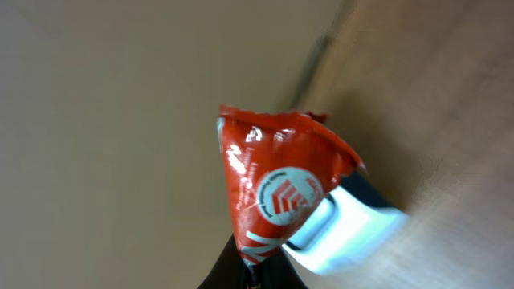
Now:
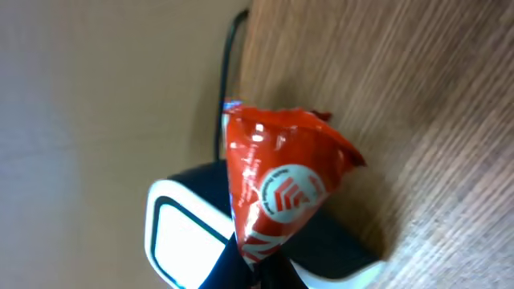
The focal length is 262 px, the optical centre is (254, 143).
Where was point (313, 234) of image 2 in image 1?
[362, 189]
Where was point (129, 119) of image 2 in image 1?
[243, 99]
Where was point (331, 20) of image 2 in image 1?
[393, 54]
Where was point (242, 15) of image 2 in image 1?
[325, 42]
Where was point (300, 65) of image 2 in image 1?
[365, 80]
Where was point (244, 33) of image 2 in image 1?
[324, 52]
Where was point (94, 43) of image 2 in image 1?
[244, 48]
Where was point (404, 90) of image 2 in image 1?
[436, 105]
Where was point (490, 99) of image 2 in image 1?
[487, 116]
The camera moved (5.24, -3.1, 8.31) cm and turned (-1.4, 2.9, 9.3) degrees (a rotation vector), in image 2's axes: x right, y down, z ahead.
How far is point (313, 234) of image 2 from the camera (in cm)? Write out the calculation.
In image 1: (362, 189)
Lens distortion: small
With the camera's turn undone = (362, 189) rotated by (1.4, -2.9, -9.3) degrees = (352, 165)
Disparity in y = 165 - 234 = -69 px
Pixels from centre = 165 - 143 = 22 px
Depth = (focal length · move down - pixels from centre · move ahead) / disparity = (262 · (-3.1) - 22 · 8.31) / (-69) = (-812.2 - 182.82) / (-69) = -995.02 / (-69) = 14.4 cm
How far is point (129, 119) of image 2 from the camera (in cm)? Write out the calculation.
In image 1: (243, 99)
Lens distortion: small
With the camera's turn undone = (243, 99) rotated by (1.4, -2.9, -9.3) degrees = (222, 96)
Disparity in x = 222 - 129 = 93 px
Pixels from centre = 222 - 254 = -32 px
Depth = (focal length · move right - pixels from centre · move ahead) / disparity = (262 · 5.24 - (-32) · 8.31) / 93 = (1372.88 - (-265.92)) / 93 = 1638.8 / 93 = 17.6 cm
